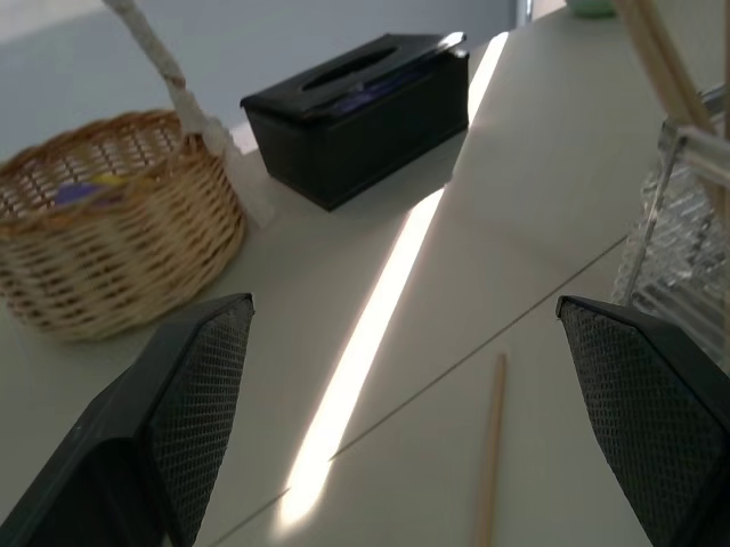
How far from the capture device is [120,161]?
1.453ft

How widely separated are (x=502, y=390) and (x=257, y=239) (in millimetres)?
262

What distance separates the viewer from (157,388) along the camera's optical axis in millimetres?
62

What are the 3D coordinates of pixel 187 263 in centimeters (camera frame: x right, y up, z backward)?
(-13.8, 0.8, -35.3)

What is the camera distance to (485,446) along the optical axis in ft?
0.778

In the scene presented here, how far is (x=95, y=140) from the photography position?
0.430 m

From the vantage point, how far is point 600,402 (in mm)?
86

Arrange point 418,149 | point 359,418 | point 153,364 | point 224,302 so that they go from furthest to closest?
point 418,149 → point 359,418 → point 224,302 → point 153,364

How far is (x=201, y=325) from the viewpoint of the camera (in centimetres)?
7.5

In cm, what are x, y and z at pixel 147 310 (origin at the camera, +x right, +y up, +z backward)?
(-16.8, -2.8, -34.9)

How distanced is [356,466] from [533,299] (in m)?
0.159

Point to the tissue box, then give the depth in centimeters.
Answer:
[361,114], 40.5 centimeters

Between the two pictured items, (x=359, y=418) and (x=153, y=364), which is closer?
(x=153, y=364)

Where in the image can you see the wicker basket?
(103, 227)

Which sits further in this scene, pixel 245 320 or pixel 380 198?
pixel 380 198

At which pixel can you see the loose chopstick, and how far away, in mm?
(491,443), 237 mm

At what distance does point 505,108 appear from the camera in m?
0.522

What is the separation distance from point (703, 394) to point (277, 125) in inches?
16.03

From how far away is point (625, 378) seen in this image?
77 millimetres

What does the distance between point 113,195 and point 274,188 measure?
199 millimetres
